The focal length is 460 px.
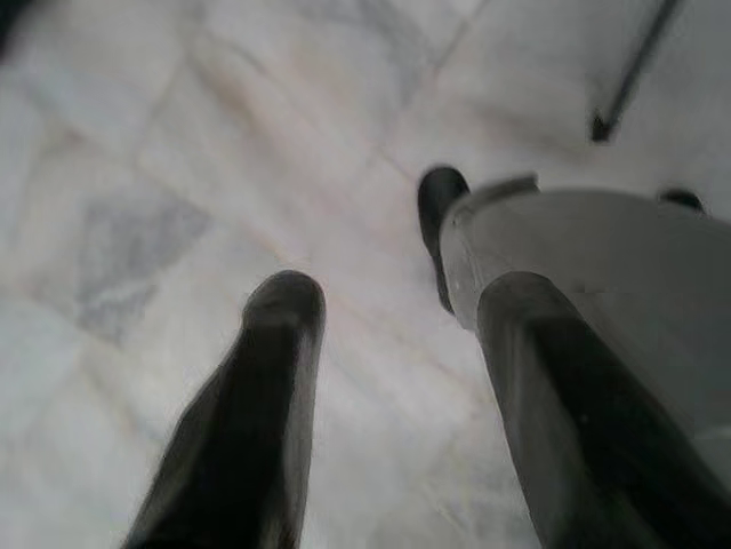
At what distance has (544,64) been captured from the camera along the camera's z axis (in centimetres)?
54.3

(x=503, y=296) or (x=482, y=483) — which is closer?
(x=503, y=296)

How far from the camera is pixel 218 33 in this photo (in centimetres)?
55.6

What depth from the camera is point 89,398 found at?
2.177 feet

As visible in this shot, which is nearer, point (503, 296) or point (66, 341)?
point (503, 296)

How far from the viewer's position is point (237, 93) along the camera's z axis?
57.0 centimetres

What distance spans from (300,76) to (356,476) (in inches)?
21.49

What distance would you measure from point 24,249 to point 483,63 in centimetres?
65.4

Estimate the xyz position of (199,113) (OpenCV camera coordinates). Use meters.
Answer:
(-0.210, -0.209, 0.577)

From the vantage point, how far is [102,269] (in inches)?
24.65

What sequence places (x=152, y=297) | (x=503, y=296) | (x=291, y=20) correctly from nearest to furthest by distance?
(x=503, y=296), (x=291, y=20), (x=152, y=297)

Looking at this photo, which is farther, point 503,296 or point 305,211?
point 305,211

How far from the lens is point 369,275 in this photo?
0.607 meters

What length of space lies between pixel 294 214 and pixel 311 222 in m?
0.025

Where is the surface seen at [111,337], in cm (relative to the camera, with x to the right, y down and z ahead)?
(-35.9, 8.2, 64.4)

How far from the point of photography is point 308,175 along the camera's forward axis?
58.6 cm

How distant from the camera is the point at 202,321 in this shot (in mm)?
633

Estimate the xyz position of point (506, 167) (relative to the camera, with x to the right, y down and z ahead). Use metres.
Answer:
(0.176, -0.139, 0.570)

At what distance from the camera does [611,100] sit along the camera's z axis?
1.785 feet

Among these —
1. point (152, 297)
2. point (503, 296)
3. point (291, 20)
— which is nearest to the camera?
point (503, 296)

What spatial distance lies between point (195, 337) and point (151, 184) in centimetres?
21.4

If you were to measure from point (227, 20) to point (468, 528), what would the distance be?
2.483ft

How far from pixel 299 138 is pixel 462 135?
202 mm
